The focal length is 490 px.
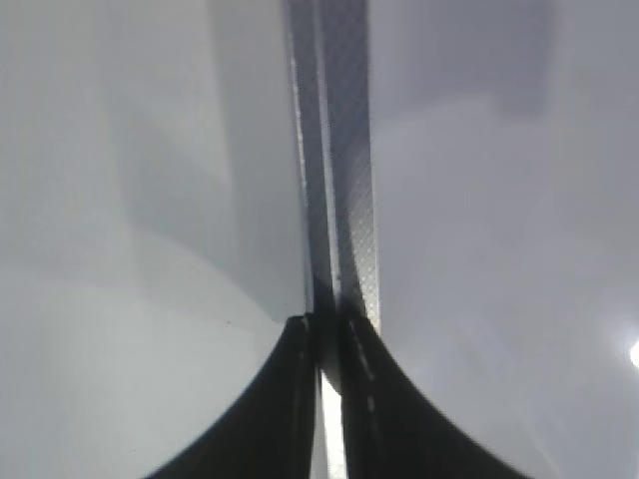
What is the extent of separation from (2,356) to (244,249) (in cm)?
6.2

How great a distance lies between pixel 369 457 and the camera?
6.8 centimetres

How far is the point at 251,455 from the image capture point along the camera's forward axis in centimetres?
6.5

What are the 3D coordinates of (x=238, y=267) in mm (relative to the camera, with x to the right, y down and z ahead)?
(-20, 11, 117)

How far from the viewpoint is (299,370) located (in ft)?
0.299

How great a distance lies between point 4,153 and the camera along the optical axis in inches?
4.09

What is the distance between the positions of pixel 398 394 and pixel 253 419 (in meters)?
0.025

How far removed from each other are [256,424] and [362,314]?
0.191 feet

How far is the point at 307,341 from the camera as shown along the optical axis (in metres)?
0.102

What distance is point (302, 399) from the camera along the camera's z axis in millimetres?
81

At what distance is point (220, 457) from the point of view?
0.065m

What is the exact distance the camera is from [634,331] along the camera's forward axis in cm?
13.5

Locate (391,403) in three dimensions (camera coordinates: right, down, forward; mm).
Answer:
(12, 29, 80)

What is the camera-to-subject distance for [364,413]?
0.263 ft

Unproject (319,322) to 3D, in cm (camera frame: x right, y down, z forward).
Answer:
(0.0, 2.6, 12.7)
